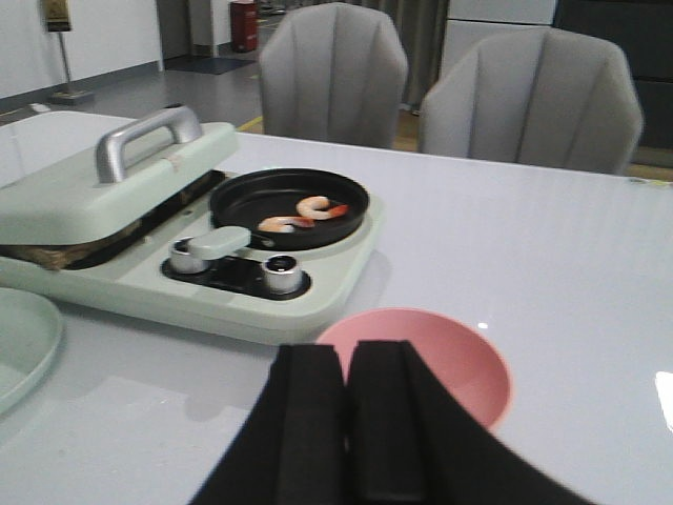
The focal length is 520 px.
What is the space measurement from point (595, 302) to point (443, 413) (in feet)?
1.636

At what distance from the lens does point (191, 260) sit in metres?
0.425

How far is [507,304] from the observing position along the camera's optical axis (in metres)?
0.510

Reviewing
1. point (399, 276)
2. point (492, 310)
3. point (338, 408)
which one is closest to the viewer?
point (338, 408)

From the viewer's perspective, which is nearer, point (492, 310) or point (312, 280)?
point (312, 280)

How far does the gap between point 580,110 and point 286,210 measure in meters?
0.912

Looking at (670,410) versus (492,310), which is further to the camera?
(492,310)

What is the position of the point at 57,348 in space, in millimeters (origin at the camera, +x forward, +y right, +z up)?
(420, -222, -87)

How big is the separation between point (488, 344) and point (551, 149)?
0.996m

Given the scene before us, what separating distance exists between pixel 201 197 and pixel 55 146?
47.5 centimetres

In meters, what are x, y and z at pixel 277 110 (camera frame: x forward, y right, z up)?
(1.734, -0.190, 0.432)

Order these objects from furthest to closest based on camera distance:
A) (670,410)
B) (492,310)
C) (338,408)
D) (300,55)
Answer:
(300,55)
(492,310)
(670,410)
(338,408)

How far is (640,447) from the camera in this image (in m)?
0.363

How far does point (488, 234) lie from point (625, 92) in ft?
2.278

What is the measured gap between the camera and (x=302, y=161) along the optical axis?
85.3 centimetres

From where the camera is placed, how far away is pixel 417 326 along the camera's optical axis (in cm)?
40.7

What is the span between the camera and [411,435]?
0.272ft

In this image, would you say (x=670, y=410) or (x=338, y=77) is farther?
(x=338, y=77)

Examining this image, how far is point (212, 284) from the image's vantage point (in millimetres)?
422

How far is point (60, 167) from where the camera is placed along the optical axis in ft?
1.710

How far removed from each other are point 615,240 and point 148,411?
0.554 m

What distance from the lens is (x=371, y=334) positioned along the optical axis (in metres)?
0.403

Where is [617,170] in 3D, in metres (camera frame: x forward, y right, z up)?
(1.101, 0.599, 0.146)
